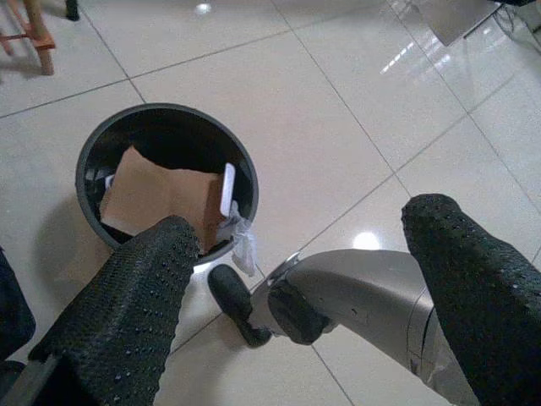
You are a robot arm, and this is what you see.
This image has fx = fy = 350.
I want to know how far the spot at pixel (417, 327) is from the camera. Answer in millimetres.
about 243 mm
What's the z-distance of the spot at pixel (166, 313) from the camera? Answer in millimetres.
about 79 mm
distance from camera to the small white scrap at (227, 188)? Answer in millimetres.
about 512 mm
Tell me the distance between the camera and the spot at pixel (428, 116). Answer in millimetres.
about 1124 mm
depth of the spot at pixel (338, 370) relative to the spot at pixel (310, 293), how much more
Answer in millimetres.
about 374 mm
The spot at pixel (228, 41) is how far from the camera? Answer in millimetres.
about 864 mm
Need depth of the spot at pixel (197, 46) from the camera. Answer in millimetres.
about 826 mm
